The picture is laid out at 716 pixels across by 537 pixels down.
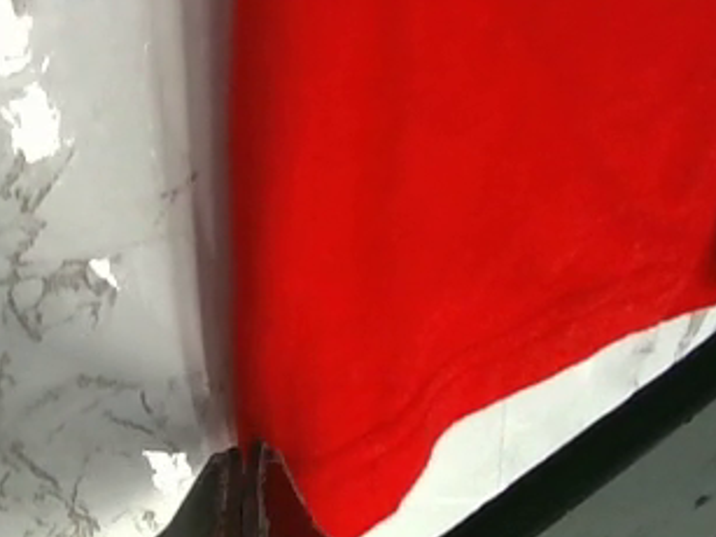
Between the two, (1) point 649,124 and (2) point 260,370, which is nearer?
(2) point 260,370

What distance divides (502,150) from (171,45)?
0.06 metres

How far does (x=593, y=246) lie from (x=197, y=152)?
0.314 feet

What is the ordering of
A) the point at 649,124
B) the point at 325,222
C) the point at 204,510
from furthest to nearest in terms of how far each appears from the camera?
1. the point at 649,124
2. the point at 325,222
3. the point at 204,510

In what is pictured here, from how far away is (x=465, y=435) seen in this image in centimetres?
20.7

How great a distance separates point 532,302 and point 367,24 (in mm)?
79

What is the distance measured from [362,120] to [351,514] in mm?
79

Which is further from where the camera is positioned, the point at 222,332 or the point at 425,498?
the point at 425,498

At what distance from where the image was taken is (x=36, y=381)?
12.0 cm

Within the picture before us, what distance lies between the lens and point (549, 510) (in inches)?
10.51

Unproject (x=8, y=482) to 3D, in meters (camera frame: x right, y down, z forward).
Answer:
(-0.050, 0.031, 0.125)

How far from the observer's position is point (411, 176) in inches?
5.58

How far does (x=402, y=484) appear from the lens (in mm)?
178

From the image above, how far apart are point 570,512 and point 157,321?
180 mm

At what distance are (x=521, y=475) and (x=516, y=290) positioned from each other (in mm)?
101

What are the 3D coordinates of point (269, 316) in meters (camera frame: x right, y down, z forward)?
(-0.013, 0.007, 0.136)

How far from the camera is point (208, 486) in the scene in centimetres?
12.2

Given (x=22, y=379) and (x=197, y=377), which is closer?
(x=22, y=379)

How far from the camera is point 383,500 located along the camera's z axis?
0.581 ft

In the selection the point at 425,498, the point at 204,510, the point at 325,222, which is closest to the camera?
the point at 204,510

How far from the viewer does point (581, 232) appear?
0.18 metres

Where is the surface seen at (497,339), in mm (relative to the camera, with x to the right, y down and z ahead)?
(27, 14, 181)

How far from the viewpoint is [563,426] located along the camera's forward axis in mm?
239
